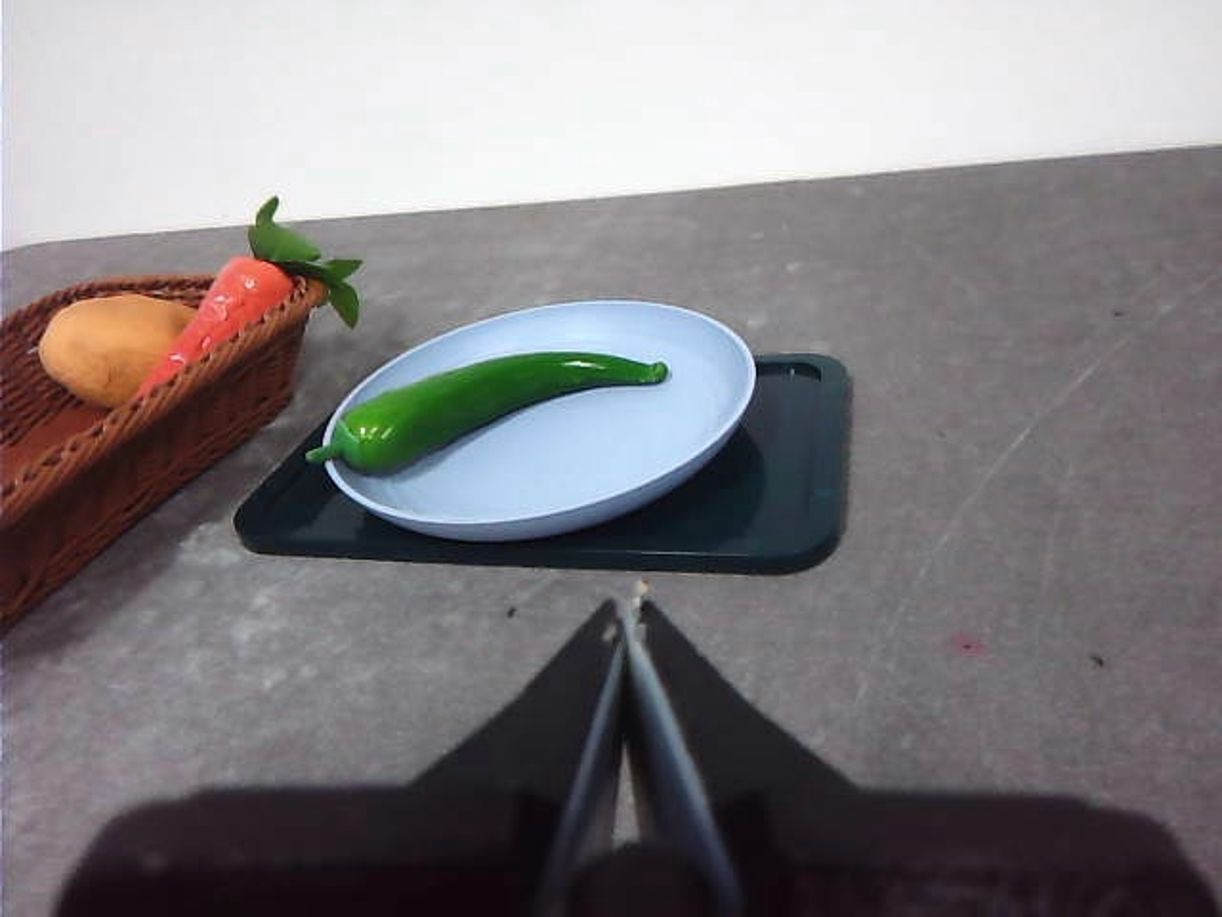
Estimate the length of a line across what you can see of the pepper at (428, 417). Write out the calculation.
Physical size ≈ 15.9 cm
Endpoints: (306, 458), (616, 355)
Size in pixels = √((616 − 306)² + (458 − 355)²) = 327 px
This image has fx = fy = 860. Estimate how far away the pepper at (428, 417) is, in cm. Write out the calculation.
Depth = focal length × physical size ÷ size in pixels = 860 × 15.9 ÷ 327 = 41.8 cm
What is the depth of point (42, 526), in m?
0.345
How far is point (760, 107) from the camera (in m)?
0.677
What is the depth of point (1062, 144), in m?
0.648
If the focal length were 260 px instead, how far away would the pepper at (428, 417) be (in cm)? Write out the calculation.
Depth = focal length × physical size ÷ size in pixels = 260 × 15.9 ÷ 327 = 12.6 cm
